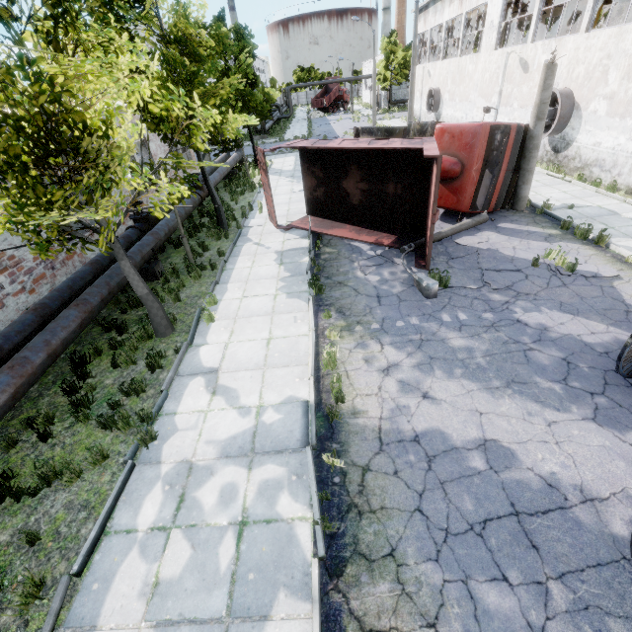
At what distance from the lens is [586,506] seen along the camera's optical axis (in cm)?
413

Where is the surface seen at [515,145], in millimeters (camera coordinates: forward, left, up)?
(10977, -6946, 5917)

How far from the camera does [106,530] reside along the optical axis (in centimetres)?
452

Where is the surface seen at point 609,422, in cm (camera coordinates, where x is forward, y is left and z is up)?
(502, -467, -169)

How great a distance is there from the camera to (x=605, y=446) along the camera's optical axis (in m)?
4.72

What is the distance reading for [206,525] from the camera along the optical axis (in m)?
4.43

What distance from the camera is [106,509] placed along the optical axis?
4629 millimetres

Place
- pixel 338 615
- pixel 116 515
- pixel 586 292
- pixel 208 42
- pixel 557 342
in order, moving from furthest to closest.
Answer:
pixel 208 42
pixel 586 292
pixel 557 342
pixel 116 515
pixel 338 615

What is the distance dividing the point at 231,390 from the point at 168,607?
331cm

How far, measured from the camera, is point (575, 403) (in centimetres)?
536

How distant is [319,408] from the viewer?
5.84 metres

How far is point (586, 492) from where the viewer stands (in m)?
4.26

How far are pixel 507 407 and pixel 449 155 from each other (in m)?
9.32

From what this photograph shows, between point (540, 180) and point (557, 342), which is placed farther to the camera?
point (540, 180)

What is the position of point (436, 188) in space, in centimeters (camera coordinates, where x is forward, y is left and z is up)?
(796, -305, 322)

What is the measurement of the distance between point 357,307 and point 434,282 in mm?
2012

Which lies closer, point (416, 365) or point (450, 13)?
point (416, 365)

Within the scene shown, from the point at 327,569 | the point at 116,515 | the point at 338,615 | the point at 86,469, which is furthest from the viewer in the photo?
the point at 86,469

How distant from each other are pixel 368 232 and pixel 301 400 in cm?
791

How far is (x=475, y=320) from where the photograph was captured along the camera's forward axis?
290 inches

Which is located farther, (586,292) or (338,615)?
(586,292)

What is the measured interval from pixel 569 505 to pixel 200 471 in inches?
208

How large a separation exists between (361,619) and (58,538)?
4299 mm
